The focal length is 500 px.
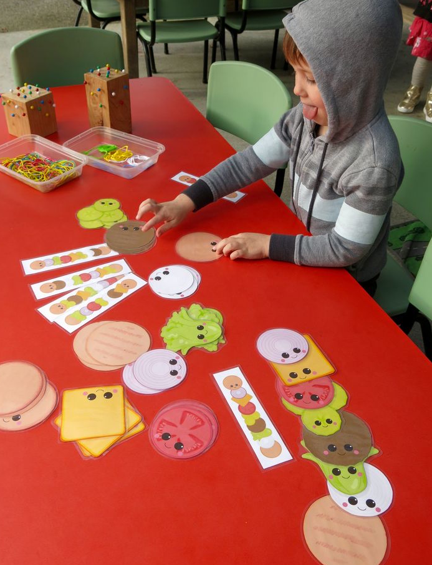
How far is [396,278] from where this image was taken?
141 centimetres

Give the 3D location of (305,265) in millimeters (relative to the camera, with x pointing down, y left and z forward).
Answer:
(-36, -184, 1031)

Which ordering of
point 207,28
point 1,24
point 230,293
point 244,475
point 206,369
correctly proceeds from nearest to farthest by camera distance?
point 244,475 < point 206,369 < point 230,293 < point 207,28 < point 1,24

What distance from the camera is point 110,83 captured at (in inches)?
54.6

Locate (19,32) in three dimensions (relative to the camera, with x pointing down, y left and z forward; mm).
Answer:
(-2368, 1866, 4736)

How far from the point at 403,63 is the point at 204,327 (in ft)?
13.9

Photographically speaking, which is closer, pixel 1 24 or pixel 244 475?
pixel 244 475

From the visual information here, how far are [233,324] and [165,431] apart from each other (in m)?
0.24

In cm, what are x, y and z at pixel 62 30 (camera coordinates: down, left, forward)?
(-95, 58, 188)

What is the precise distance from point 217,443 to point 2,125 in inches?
47.6

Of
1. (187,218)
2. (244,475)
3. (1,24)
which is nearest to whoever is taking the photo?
(244,475)

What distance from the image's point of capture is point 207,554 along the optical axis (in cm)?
60

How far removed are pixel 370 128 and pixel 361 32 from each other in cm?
20

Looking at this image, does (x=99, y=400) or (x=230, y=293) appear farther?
(x=230, y=293)

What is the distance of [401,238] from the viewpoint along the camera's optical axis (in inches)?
59.4

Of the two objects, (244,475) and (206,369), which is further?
(206,369)

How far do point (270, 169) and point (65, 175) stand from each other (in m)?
0.51

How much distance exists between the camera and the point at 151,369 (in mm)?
801

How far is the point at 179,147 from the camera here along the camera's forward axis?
1435 mm

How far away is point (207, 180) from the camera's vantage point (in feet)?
3.88

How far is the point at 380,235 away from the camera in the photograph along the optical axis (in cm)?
120

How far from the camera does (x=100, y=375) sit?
79 centimetres

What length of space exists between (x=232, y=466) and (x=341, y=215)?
0.57 meters
